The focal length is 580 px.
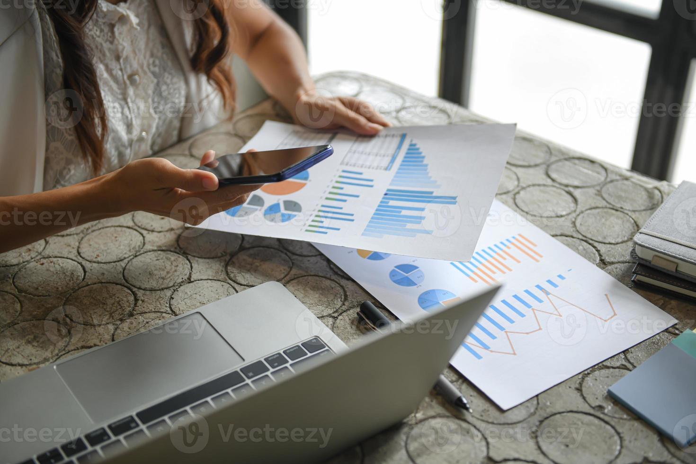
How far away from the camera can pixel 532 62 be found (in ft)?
5.18

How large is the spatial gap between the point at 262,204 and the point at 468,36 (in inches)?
38.7

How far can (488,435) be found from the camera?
1.63 feet

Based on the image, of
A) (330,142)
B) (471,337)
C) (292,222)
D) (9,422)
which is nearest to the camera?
(9,422)

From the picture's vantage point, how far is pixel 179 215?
69 centimetres

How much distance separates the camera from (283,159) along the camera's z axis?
2.31ft

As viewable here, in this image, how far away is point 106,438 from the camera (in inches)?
18.7

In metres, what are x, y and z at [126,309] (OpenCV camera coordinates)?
(-0.24, 0.08, 0.62)

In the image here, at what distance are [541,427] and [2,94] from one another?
72cm

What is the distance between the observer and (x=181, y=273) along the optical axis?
0.67 metres

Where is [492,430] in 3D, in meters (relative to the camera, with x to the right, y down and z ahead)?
(0.12, 0.17, 0.50)

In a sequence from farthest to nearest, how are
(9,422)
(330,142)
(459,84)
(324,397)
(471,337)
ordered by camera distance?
1. (459,84)
2. (330,142)
3. (471,337)
4. (9,422)
5. (324,397)

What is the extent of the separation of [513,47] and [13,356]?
1424 millimetres

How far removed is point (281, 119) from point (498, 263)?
18.4 inches

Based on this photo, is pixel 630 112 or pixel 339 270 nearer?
pixel 339 270

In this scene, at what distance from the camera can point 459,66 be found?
5.13ft

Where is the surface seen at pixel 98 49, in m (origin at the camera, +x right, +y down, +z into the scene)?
(-0.34, -0.25, 0.80)

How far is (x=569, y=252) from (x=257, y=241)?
378 millimetres

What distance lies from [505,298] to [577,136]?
1.05 meters

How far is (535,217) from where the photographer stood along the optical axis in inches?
29.5

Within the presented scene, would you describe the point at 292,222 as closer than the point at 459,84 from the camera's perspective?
Yes

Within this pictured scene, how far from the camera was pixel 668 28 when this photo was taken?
3.62 ft
